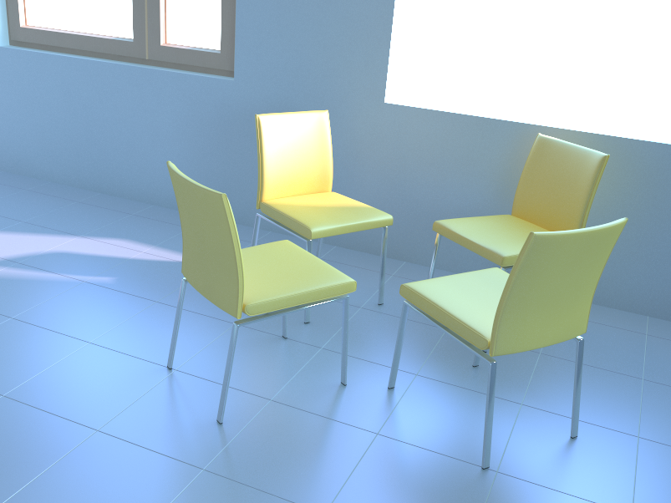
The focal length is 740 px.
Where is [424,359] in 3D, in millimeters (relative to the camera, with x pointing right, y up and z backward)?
(311, -381, -2610)

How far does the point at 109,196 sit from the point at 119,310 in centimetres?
141

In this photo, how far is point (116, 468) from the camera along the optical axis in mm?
1927

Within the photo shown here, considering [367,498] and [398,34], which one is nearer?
[367,498]

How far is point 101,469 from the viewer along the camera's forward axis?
75.6 inches

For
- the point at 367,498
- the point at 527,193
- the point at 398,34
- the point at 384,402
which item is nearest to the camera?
the point at 367,498

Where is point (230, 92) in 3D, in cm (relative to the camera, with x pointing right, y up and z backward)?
(-50, 76, -355)

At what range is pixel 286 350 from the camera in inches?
102

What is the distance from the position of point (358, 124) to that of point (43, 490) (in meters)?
2.09

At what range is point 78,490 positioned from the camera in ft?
6.02

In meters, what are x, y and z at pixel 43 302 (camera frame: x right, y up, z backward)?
(-1.11, -0.19, -2.79)

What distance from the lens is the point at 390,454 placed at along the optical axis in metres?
2.09

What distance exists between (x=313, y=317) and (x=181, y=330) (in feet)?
1.66

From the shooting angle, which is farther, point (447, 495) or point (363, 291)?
point (363, 291)

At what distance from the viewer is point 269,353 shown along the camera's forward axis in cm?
257

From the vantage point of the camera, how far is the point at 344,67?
329 cm

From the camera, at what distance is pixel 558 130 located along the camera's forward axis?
3022mm

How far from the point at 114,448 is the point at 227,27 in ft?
7.21

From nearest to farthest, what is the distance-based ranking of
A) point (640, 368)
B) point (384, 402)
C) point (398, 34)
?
1. point (384, 402)
2. point (640, 368)
3. point (398, 34)

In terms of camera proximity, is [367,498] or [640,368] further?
[640,368]

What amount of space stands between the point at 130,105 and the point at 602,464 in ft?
9.25

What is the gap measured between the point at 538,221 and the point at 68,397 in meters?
1.84

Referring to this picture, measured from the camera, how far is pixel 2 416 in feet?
6.87
